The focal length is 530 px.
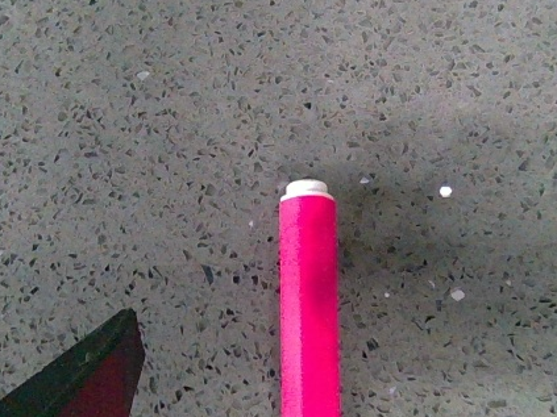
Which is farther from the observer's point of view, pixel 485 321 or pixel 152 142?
pixel 152 142

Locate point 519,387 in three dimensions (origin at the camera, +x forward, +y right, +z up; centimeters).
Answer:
(13.6, 6.4, -4.8)

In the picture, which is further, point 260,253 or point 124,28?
point 124,28

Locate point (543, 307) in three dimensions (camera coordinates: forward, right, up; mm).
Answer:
(140, 73, -27)

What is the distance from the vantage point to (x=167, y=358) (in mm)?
146

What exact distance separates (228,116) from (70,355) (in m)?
0.09

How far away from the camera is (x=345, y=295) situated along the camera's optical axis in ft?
0.48

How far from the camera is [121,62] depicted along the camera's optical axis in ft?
0.56

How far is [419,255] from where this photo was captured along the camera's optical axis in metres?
0.15

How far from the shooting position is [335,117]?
158 mm

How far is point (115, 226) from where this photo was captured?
156 millimetres

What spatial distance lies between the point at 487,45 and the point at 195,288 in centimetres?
11.6

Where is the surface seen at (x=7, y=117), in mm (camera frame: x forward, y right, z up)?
(168, -85, 29)

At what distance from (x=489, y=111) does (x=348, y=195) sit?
50mm

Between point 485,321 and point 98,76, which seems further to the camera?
point 98,76

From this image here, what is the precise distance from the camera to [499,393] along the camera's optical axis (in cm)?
13.6

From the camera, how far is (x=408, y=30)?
16.4 cm

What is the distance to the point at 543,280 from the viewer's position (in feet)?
0.47

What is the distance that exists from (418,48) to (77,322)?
0.13 meters

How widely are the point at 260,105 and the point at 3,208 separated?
83 mm

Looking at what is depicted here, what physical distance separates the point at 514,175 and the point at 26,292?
14.5 centimetres
